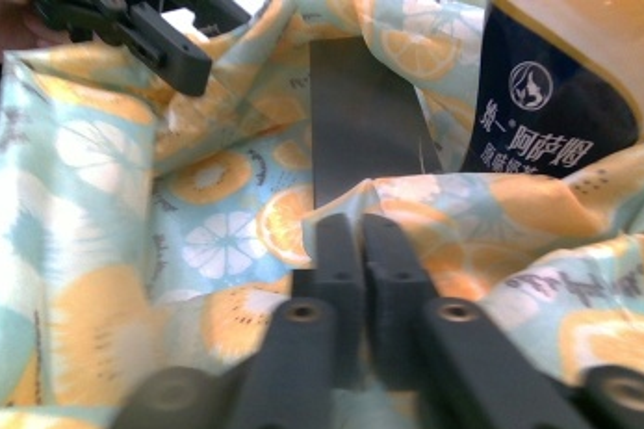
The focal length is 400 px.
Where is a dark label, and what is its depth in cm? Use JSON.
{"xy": [565, 103], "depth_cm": 9.8}
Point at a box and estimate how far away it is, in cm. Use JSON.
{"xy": [362, 121], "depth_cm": 17.7}
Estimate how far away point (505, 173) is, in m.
0.11
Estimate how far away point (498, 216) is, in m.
0.10
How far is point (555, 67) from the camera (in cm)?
9.3
